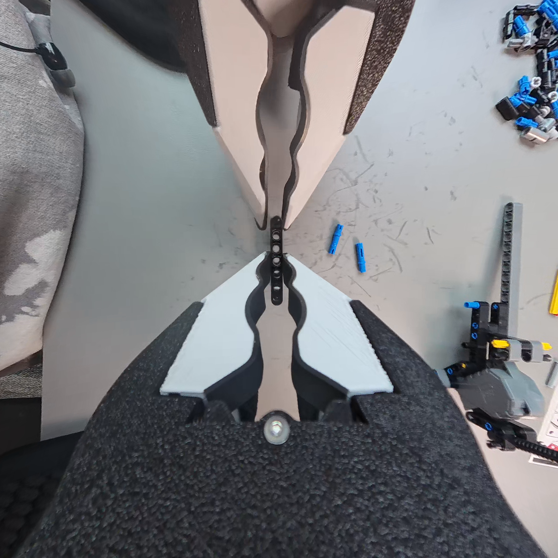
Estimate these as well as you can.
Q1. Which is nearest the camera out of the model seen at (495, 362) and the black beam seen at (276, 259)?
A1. the black beam

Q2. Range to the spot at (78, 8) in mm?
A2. 162 millimetres

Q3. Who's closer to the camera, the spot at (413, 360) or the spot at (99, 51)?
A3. the spot at (413, 360)

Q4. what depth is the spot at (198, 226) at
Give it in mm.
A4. 185 millimetres

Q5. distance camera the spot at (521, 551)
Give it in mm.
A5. 40 millimetres

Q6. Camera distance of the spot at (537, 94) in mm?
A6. 175 millimetres

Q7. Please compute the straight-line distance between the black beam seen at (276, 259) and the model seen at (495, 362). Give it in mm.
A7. 183 millimetres

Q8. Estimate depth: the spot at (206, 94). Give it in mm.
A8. 101 millimetres

